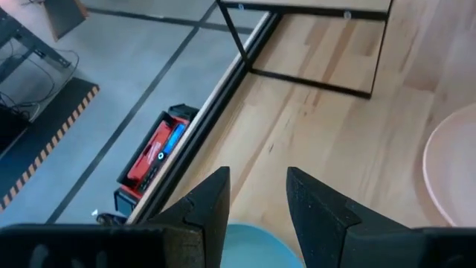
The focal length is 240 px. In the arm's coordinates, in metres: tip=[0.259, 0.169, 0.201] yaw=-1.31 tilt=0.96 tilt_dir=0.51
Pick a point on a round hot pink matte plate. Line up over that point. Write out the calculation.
Round hot pink matte plate: pixel (450, 149)
Going straight down, the gripper lands at: (309, 244)
Error right in the picture ≈ 0.174 m
Error up in the picture ≈ 0.091 m
Picture right, in the arm's axes = (cos(yaw), sin(yaw)) = (cos(-1.31), sin(-1.31)) = (0.258, -0.966)
Picture up, in the arm's axes = (-sin(yaw), cos(yaw)) = (0.966, 0.258)
Move = error right × picture right + error up × picture up = 0.174 × (0.258, -0.966) + 0.091 × (0.966, 0.258) = (0.133, -0.145) m
New position = tip + move = (0.259, 0.169) + (0.133, -0.145) = (0.392, 0.024) m
Length of the move = √(0.133² + (-0.145)²) = 0.197 m
Lined up before moving (within 0.02 m)? 0.197 ≥ 0.02, so no
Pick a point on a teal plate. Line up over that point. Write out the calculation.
Teal plate: pixel (253, 249)
Going straight down, the gripper lands at: (309, 244)
Error right in the picture ≈ -0.066 m
Error up in the picture ≈ -0.002 m
Picture right, in the arm's axes = (cos(yaw), sin(yaw)) = (cos(-1.31), sin(-1.31)) = (0.258, -0.966)
Picture up, in the arm's axes = (-sin(yaw), cos(yaw)) = (0.966, 0.258)
Move = error right × picture right + error up × picture up = -0.066 × (0.258, -0.966) + (-0.002) × (0.966, 0.258) = (-0.019, 0.063) m
New position = tip + move = (0.259, 0.169) + (-0.019, 0.063) = (0.240, 0.232) m
Length of the move = √((-0.019)² + 0.063²) = 0.066 m
Lined up before moving (within 0.02 m)? 0.066 ≥ 0.02, so no
